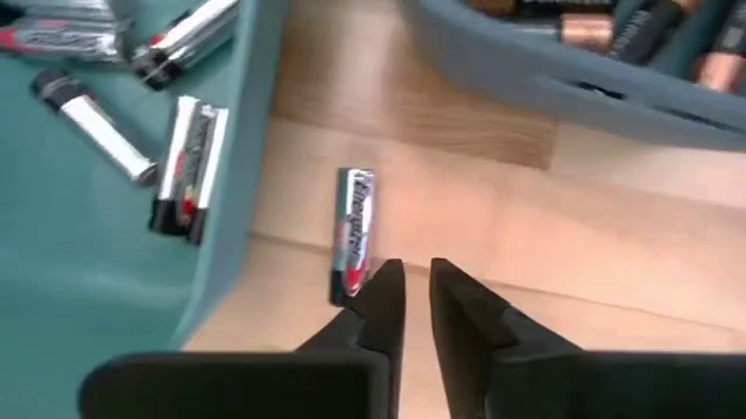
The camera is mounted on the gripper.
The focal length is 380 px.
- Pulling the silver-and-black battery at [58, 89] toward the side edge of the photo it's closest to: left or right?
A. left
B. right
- A
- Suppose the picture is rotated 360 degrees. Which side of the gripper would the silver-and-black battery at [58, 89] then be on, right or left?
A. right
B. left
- B
